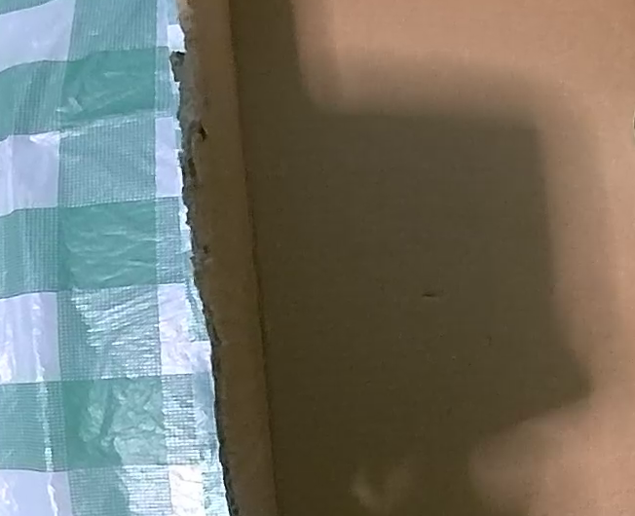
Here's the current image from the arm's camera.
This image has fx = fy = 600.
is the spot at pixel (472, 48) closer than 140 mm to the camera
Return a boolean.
false
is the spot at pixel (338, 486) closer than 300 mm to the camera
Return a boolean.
true
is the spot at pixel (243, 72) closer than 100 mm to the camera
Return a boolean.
false
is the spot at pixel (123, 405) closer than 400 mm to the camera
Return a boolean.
true
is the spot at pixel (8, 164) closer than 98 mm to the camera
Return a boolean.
false
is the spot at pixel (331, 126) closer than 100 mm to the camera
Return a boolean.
false
